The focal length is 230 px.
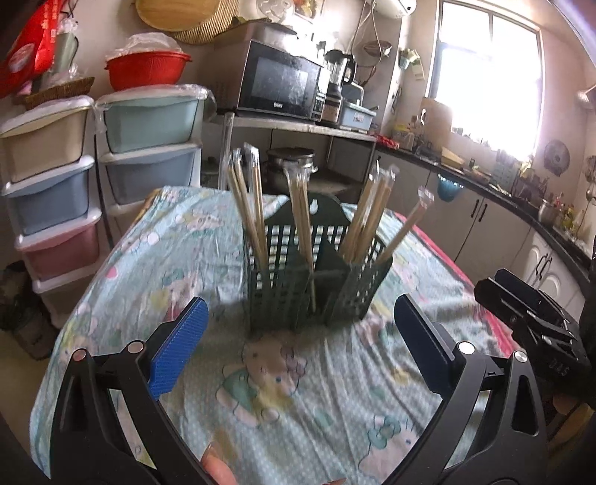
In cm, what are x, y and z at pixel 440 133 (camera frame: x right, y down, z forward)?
(121.6, -89.1, 153.4)

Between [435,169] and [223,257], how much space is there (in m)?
1.434

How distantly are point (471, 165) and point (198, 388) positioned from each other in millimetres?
2112

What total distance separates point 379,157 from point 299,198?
150.2 cm

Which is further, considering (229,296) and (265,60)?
(265,60)

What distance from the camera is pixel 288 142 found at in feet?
4.535

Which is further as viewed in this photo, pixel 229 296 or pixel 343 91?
pixel 343 91

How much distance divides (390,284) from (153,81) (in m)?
0.787

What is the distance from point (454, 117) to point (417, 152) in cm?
68.7

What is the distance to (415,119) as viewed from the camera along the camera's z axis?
55.58 inches

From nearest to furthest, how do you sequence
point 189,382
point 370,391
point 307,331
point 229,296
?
point 189,382 < point 370,391 < point 307,331 < point 229,296

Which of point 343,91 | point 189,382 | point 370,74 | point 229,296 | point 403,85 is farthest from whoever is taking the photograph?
point 403,85

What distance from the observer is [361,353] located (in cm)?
26.7

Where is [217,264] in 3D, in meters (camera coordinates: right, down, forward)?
(-0.133, 0.044, 0.368)

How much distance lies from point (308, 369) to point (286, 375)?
28 mm

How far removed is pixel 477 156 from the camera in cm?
139.3

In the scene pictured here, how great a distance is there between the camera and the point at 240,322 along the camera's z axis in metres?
0.277

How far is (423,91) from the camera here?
1514 mm

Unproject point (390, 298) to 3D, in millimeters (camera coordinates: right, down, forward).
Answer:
(163, 106, 370)

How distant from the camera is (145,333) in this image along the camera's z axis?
22.4 centimetres

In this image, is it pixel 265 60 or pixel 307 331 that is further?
pixel 265 60

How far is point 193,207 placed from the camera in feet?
1.722

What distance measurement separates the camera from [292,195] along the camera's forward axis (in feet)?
0.705
